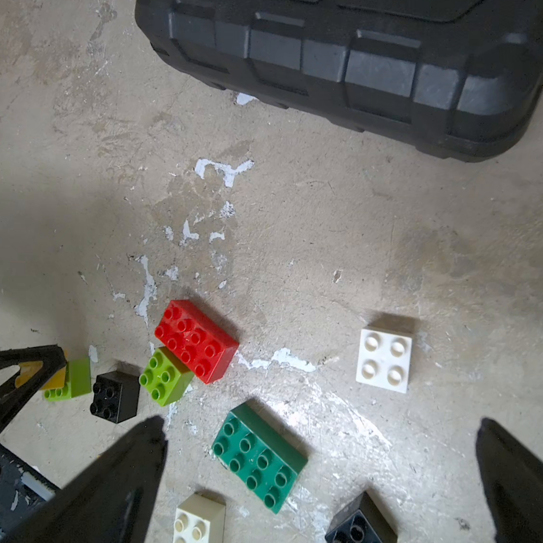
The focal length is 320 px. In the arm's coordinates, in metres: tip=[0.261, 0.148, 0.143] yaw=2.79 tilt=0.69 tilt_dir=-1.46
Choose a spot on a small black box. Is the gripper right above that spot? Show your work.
Small black box: pixel (116, 386)
Spot straight below the gripper: (378, 369)
Error right in the image ≈ -0.222 m
Error up in the image ≈ -0.029 m
Image right, in the arm's axes = (cos(yaw), sin(yaw)) = (cos(2.79), sin(2.79)) = (-0.939, 0.344)
Image up, in the arm's axes = (-sin(yaw), cos(yaw)) = (-0.344, -0.939)
Move = error right × image right + error up × image up = -0.222 × (-0.939, 0.344) + (-0.029) × (-0.344, -0.939) = (0.218, -0.049) m
New position = tip + move = (0.261, 0.148) + (0.218, -0.049) = (0.479, 0.099) m
Length of the move = √(0.218² + (-0.049)²) = 0.223 m
Lined up (within 0.02 m)? 0.223 ≥ 0.02, so no
